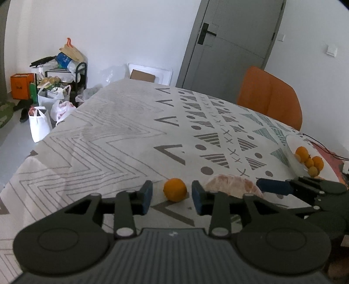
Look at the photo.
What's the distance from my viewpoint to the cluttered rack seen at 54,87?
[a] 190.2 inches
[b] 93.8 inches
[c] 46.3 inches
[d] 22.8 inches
[c] 46.3 inches
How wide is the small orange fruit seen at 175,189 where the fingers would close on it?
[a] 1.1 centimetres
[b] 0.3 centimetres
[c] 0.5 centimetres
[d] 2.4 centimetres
[d] 2.4 centimetres
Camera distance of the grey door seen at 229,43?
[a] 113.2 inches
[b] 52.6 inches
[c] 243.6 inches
[b] 52.6 inches
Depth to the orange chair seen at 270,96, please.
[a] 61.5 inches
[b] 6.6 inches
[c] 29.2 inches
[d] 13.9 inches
[c] 29.2 inches
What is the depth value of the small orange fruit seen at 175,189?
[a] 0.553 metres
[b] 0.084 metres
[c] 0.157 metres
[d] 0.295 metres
[c] 0.157 metres
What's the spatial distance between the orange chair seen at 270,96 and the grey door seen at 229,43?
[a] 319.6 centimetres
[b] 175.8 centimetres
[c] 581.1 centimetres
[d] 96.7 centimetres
[d] 96.7 centimetres
